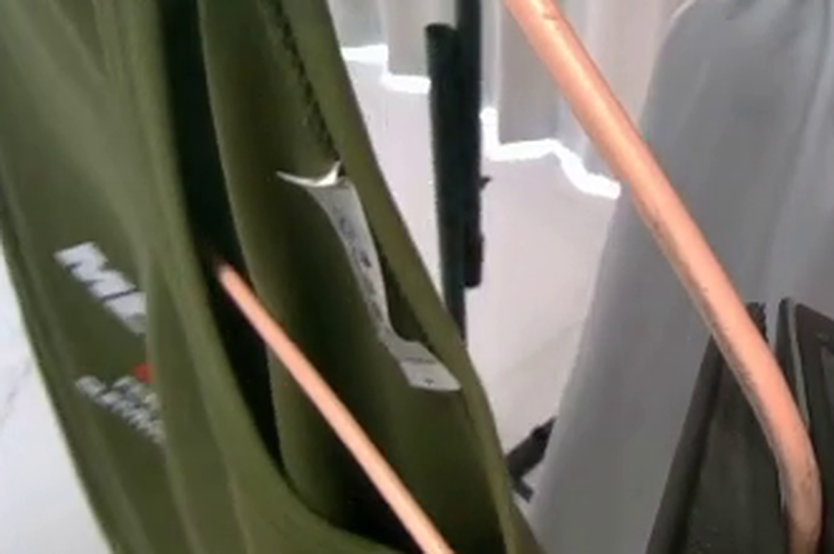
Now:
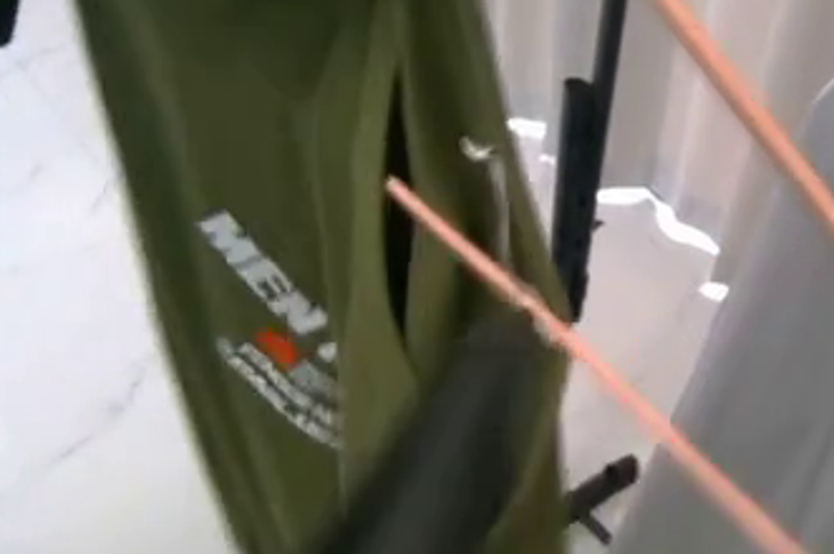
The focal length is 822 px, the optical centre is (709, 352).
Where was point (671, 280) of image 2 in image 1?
[587, 231]
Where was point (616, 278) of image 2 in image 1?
[522, 238]
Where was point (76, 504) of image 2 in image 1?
out of view
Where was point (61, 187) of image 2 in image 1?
out of view
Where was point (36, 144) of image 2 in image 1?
out of view
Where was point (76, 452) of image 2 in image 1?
out of view
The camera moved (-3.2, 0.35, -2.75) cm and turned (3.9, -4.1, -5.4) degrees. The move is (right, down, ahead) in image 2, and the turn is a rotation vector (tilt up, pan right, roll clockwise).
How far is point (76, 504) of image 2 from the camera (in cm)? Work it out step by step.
Same point in image 1: out of view, so can't triangulate
Depth ≈ 112.3 cm
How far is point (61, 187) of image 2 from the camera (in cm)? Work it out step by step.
Same point in image 1: out of view, so can't triangulate
Depth ≈ 153.7 cm
